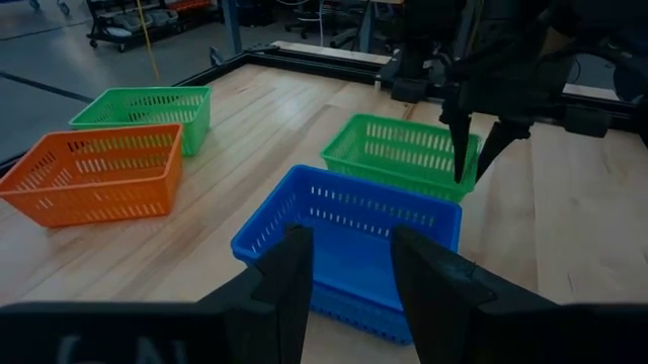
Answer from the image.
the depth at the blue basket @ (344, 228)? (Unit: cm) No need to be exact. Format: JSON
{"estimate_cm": 34}

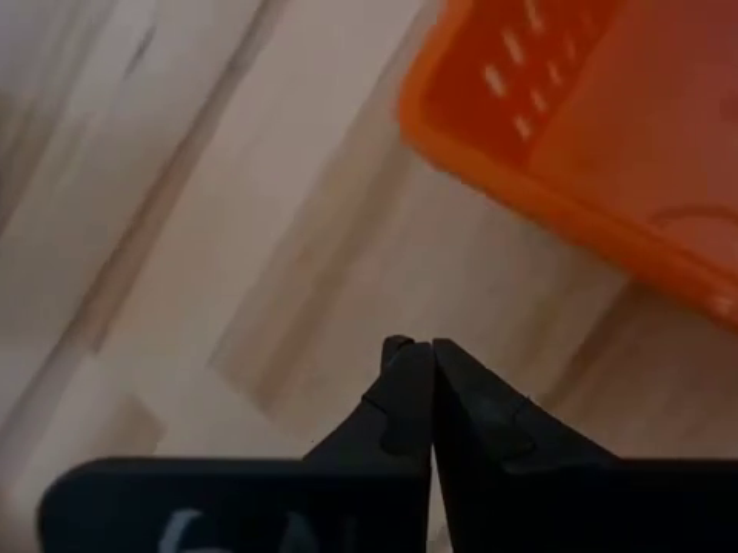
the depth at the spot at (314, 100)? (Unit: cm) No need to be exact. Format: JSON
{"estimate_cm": 16}

